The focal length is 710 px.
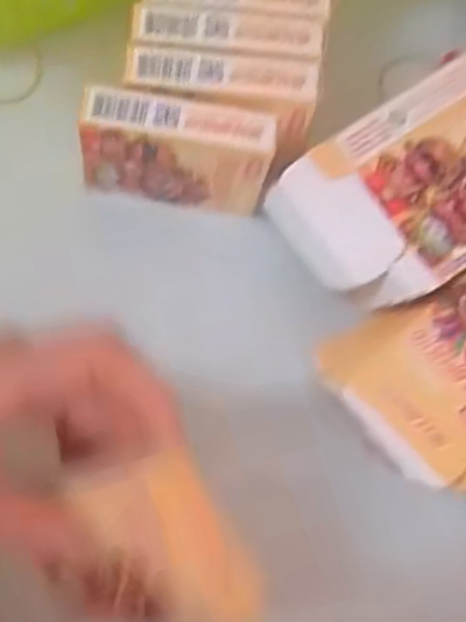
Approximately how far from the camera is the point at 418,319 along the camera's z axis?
0.356 m

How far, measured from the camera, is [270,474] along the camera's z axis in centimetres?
34.9

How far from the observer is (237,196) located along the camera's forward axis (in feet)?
1.210

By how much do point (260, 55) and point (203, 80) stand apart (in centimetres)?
2.9

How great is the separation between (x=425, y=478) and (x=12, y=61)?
309 mm

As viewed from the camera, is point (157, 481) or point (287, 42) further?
point (287, 42)

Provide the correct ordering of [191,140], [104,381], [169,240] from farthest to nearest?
[169,240] > [191,140] > [104,381]

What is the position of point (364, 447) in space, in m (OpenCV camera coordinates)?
(0.061, 0.067, 0.349)

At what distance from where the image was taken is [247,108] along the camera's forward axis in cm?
33.9

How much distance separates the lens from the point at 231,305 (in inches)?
15.89

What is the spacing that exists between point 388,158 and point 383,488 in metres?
0.154

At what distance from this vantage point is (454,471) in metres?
0.327

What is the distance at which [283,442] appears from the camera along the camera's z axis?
0.352 meters

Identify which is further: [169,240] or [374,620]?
[169,240]

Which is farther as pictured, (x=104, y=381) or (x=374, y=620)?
(x=374, y=620)

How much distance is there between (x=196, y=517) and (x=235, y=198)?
185 millimetres

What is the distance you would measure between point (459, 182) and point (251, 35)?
117 millimetres

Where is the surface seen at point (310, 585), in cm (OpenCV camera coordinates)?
(3.6, 13.2, 33.8)

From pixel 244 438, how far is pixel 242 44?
0.608 feet

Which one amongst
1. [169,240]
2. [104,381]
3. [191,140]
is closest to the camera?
[104,381]

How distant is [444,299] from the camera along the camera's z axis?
0.359m

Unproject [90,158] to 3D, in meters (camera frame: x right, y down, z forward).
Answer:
(-0.071, -0.074, 0.353)

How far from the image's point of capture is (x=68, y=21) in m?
0.406
